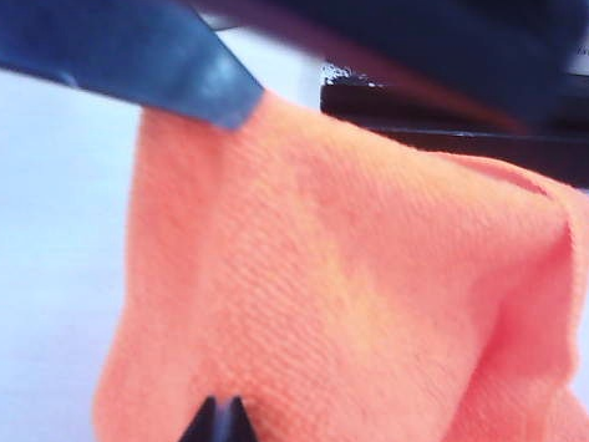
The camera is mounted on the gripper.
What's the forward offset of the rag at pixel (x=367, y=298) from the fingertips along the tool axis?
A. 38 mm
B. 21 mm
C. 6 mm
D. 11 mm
A
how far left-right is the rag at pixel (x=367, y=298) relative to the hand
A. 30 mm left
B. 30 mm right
B
